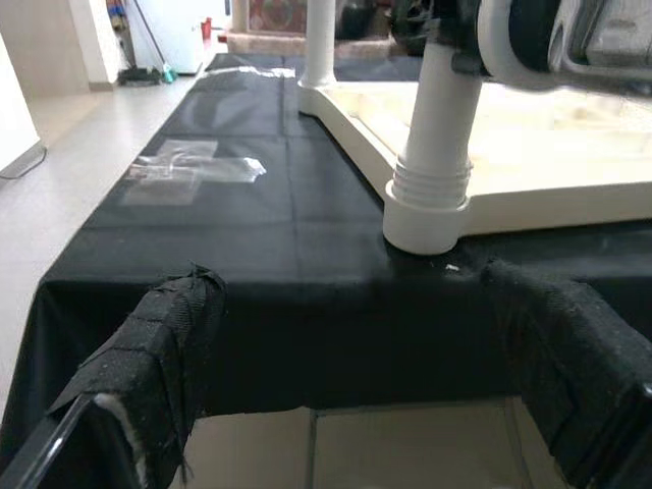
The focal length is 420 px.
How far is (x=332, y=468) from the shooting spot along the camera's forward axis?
80.8 cm

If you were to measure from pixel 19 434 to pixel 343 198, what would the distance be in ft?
0.875

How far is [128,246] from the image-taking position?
278 millimetres

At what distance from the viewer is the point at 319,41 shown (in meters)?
0.526

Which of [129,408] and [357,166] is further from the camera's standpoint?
[357,166]

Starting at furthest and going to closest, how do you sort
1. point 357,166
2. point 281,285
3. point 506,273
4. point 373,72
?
point 373,72
point 357,166
point 281,285
point 506,273

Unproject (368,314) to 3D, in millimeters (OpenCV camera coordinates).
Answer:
(25, 42, 261)

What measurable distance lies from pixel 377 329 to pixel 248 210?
0.463 feet

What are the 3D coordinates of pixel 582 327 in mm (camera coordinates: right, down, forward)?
(43, 13, 70)

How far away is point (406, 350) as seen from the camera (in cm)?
27.3

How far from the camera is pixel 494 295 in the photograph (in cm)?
9.8

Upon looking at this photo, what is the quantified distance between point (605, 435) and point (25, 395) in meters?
0.280

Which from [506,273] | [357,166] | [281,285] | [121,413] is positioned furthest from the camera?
[357,166]

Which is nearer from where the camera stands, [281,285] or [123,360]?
[123,360]

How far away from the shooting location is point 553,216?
31.8 centimetres

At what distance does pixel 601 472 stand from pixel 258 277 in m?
0.213

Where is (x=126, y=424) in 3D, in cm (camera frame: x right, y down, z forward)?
(-3.0, 2.6, 6.1)

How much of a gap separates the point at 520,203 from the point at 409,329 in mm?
129

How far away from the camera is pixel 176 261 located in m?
0.268

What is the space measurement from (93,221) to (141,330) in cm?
27.2

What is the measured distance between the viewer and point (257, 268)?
10.50 inches

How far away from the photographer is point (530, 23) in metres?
0.176
